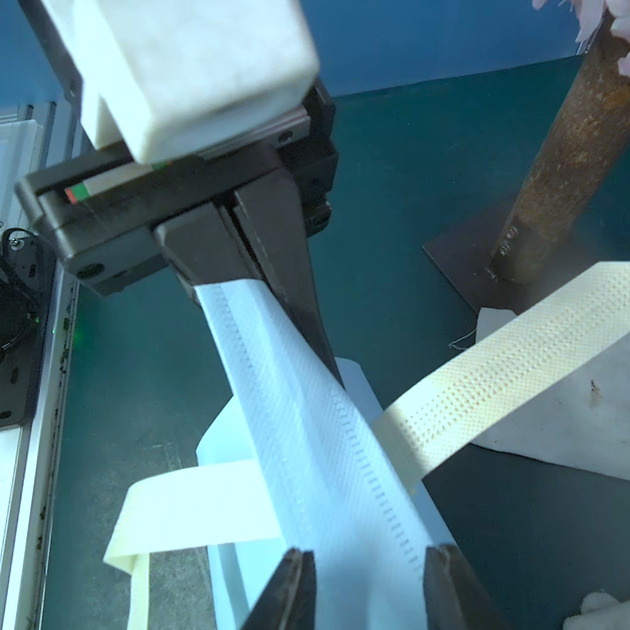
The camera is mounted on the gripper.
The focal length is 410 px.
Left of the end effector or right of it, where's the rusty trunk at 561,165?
right

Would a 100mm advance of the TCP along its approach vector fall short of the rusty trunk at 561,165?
yep

